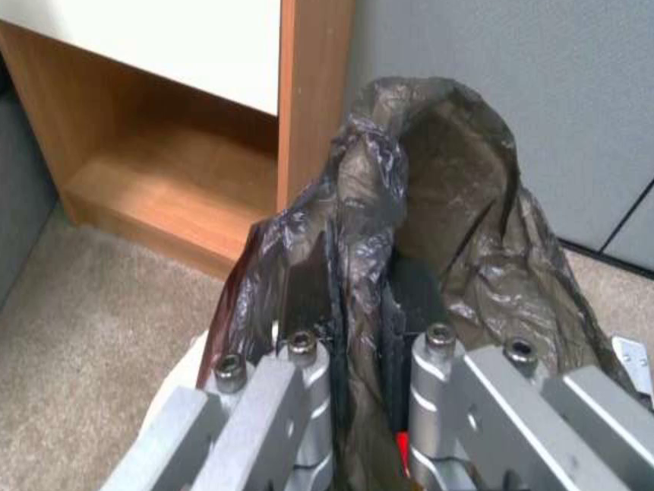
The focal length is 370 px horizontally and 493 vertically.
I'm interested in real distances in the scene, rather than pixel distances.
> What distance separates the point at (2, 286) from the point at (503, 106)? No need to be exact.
Approximately 0.83 meters.
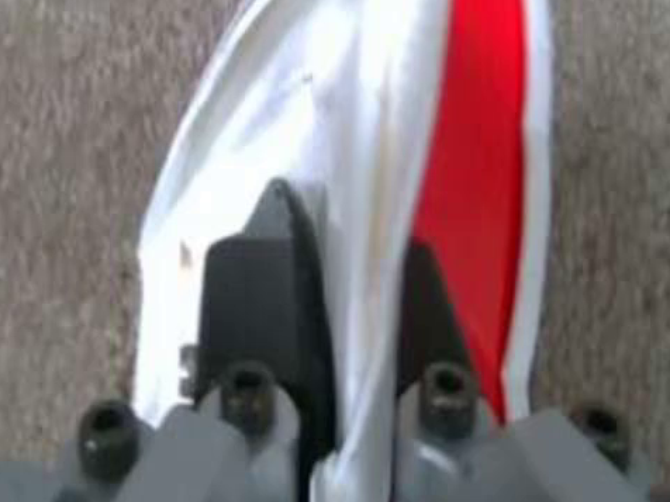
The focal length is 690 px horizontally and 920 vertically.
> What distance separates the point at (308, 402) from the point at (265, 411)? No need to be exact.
Approximately 0.01 meters.
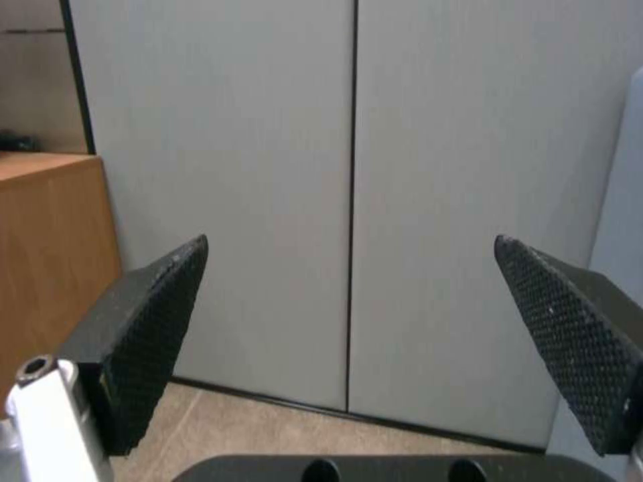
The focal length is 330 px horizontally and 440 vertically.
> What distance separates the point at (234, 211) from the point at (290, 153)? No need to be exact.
Approximately 0.16 meters.
